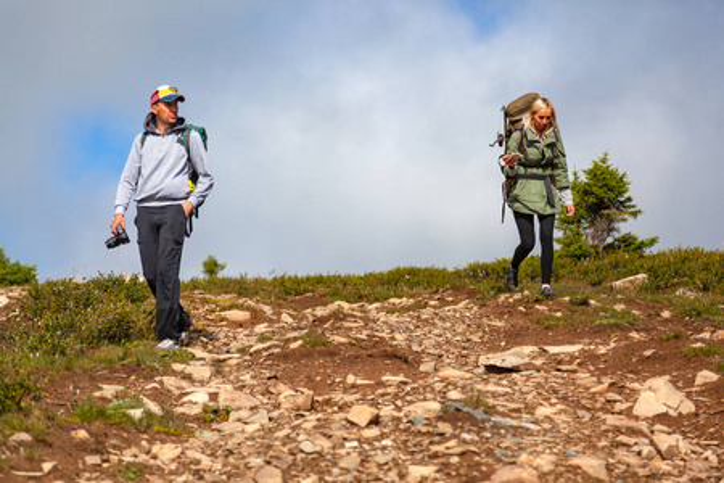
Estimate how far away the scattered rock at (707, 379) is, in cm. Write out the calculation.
Endpoints: (693, 383), (720, 376)
Actual span ≈ 28.0 cm
Span in pixels = √((720 − 693)² + (383 − 376)²) = 28 px
Focal length ≈ 660 px
Depth = focal length × actual span / span in pixels = 660 × 28.0 / 28 = 660.0 cm
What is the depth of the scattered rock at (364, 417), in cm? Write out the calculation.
Endpoints: (346, 416), (379, 416)
Actual span ≈ 28.0 cm
Span in pixels = 379 − 346 = 33 px
Depth = focal length × actual span / span in pixels = 660 × 28.0 / 33 = 560.0 cm
